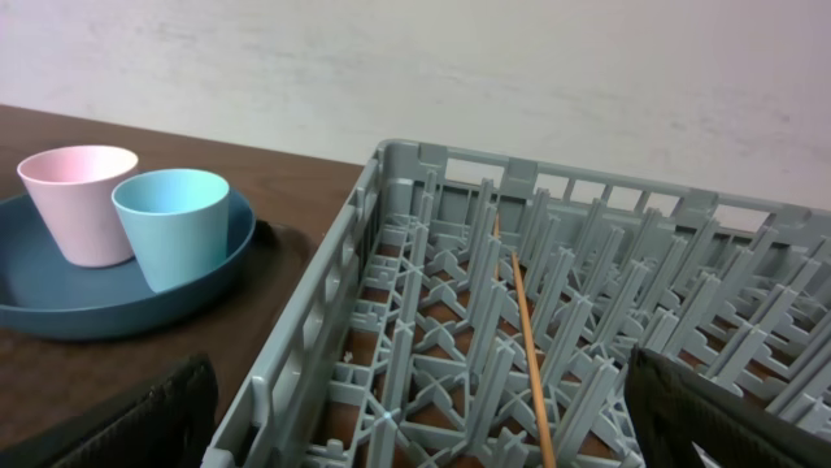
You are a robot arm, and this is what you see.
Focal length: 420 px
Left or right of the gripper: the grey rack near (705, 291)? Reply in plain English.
Measured against the claw, the grey rack near (705, 291) lies right.
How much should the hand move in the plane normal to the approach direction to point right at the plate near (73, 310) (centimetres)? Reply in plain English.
To center the plate near (73, 310) on the tool axis, the gripper moves 20 cm left and 7 cm down.
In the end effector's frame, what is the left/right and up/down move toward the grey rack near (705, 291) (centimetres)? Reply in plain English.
The sideways and vertical offset from the gripper's axis to the grey rack near (705, 291) is 22 cm right and 10 cm down.
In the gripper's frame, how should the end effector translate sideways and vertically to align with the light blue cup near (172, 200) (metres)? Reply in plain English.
The alignment correction needed for the light blue cup near (172, 200) in the end effector's frame is 0.19 m left and 0.05 m down.
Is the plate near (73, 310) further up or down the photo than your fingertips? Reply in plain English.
In the photo, the plate near (73, 310) appears further up.
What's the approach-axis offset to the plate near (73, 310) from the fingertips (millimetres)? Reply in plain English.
Only counting the approach direction, the plate near (73, 310) is forward of the fingertip plane by 132 mm.
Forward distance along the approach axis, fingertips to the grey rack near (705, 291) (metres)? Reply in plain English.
Only counting the approach direction, the grey rack near (705, 291) is forward of the fingertip plane by 0.20 m.
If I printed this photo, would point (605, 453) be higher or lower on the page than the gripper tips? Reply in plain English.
In the photo, point (605, 453) appears lower than the gripper tips.
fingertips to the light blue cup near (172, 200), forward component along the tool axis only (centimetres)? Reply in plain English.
The forward offset of the light blue cup near (172, 200) from the gripper's fingertips along the gripper's axis is 24 cm.
